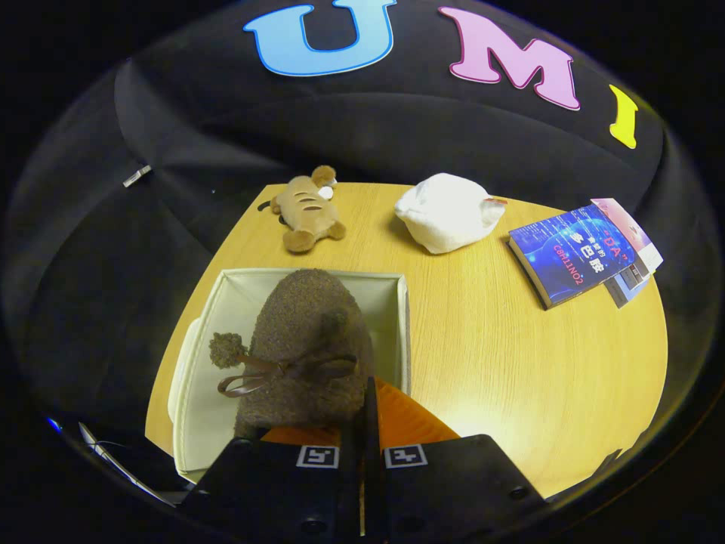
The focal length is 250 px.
Input: Check whether the wooden table at <538, 363> lies at a greater depth than the tan striped plush toy at <306, 210>. True or false?
Output: False
Input: The brown fuzzy shoe at <306, 339> and the open cream storage box at <393, 283>: which is further from the camera?
Output: open cream storage box
Input: How far does the camera sit from the brown ribbon bow at <285, 370> (centimetres)? A rough figure will do. Digits only.
Output: 11
Input: Tell which is farther away: the spot at pixel <489, 165> or the spot at pixel <339, 166>.
Output: spot at pixel <339, 166>
Input: Between the spot at pixel <538, 348> and the spot at pixel <259, 401>, what's closest to the camera?
Output: spot at pixel <259, 401>
